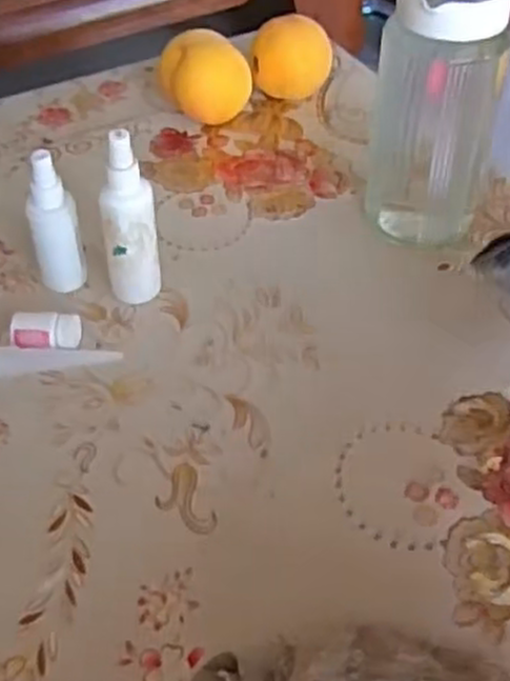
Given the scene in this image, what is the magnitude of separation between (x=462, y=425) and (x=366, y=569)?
120 millimetres

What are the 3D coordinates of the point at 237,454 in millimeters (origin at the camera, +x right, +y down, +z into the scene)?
(-12, 70, 520)

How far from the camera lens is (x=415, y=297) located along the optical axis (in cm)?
60.8

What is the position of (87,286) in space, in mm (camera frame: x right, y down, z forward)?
(-129, -42, 626)

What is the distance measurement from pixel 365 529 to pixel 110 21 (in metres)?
1.223

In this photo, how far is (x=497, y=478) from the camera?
517 millimetres

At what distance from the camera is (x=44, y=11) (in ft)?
4.524

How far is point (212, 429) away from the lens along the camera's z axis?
0.531 meters

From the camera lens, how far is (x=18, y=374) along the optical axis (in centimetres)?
55.8

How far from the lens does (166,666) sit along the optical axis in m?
0.437

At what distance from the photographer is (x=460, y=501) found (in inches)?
19.92

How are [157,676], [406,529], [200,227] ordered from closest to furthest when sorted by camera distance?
[157,676] < [406,529] < [200,227]

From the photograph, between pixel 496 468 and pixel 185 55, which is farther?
pixel 185 55

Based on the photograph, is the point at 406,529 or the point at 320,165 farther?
the point at 320,165

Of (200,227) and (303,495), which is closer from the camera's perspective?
(303,495)

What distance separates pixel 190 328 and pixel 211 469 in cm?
11.9

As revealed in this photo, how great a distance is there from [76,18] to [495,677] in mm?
1320

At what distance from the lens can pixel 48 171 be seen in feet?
1.807

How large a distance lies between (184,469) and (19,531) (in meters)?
0.103

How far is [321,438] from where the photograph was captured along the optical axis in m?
0.529

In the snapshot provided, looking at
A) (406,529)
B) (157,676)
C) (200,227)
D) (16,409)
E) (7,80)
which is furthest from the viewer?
(7,80)

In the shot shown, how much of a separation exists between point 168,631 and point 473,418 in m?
0.234

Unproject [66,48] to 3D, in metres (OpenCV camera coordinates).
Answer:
(-0.344, -0.532, 1.433)
